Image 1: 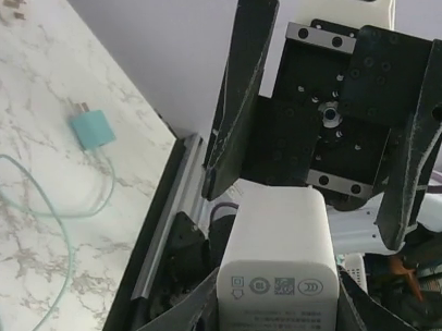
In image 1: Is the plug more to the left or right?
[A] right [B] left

[B]

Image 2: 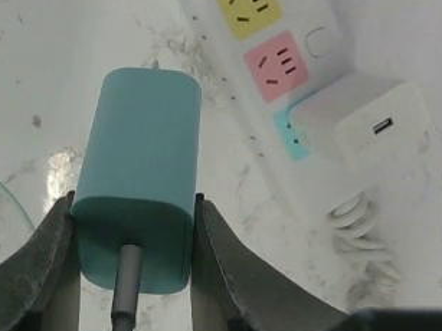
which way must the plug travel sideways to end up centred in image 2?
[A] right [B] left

[B]

